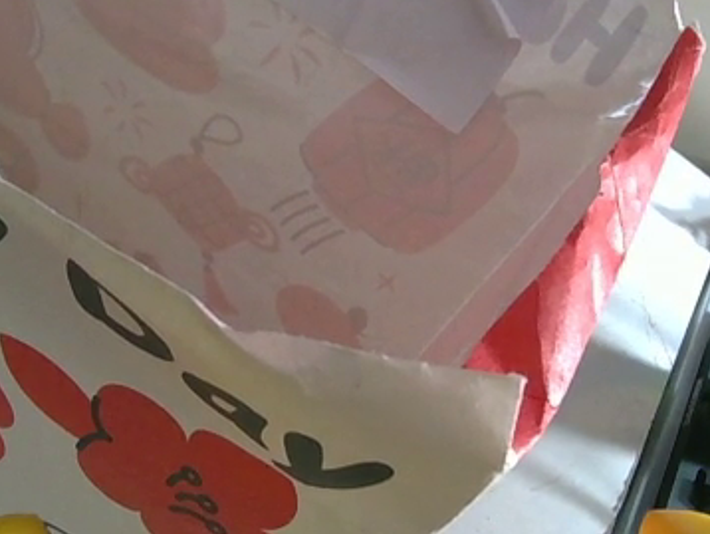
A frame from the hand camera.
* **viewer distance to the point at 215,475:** 103 millimeters
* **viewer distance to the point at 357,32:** 183 millimeters
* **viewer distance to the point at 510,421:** 81 millimeters
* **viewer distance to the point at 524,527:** 388 millimeters
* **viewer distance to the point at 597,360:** 479 millimeters
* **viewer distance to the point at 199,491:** 110 millimeters
